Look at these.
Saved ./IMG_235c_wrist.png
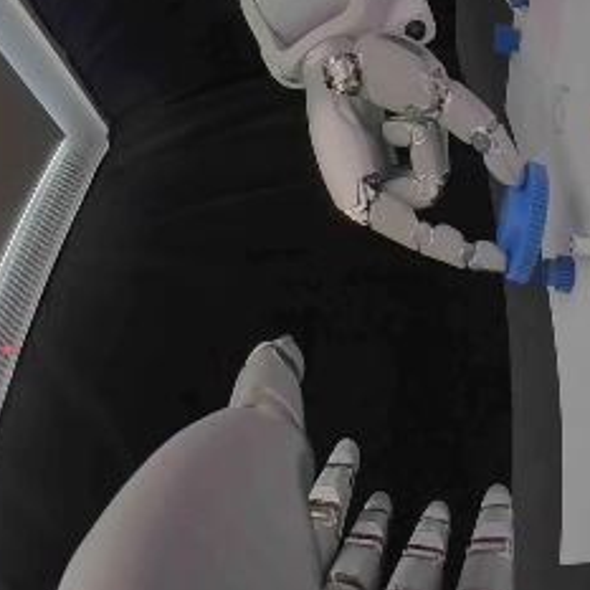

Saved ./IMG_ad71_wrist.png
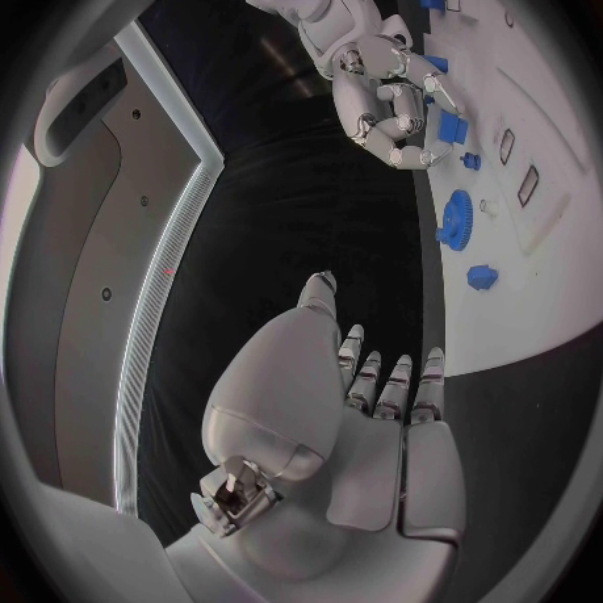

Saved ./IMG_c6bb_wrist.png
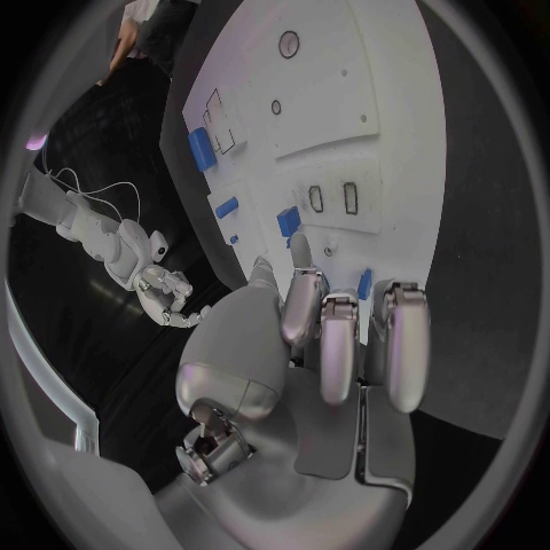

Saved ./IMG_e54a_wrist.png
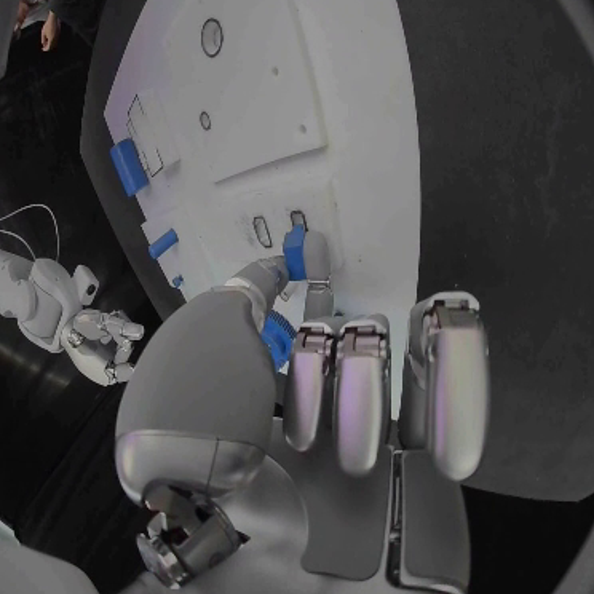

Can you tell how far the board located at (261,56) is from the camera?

3.5 inches

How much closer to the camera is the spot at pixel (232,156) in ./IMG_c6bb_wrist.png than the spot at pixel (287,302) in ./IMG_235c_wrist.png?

21.5 inches

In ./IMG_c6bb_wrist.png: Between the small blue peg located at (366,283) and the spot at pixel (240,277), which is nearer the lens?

the small blue peg located at (366,283)

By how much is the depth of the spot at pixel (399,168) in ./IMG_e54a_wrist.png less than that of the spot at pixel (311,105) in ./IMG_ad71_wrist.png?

34.8 inches

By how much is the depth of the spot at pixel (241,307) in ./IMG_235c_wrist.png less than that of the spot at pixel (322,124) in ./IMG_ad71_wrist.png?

10.8 inches

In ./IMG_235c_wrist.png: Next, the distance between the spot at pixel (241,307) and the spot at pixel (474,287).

19.5 inches

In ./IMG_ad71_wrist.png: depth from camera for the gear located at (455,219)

5.7 inches

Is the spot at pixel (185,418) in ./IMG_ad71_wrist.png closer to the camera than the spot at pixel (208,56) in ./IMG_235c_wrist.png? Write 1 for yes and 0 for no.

1

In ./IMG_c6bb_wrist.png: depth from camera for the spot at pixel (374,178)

3.8 inches

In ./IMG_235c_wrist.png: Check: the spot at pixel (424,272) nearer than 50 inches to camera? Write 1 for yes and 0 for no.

1

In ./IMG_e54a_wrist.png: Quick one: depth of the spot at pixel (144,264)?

16.4 inches

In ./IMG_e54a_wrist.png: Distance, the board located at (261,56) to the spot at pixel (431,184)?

4.2 inches

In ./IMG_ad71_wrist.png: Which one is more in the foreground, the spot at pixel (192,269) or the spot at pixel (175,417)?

the spot at pixel (175,417)

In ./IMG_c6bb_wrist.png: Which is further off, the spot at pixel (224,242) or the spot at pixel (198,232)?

the spot at pixel (198,232)

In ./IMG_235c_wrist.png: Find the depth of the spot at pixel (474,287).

24.6 inches

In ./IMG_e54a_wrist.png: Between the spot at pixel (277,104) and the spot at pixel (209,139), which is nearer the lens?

the spot at pixel (277,104)

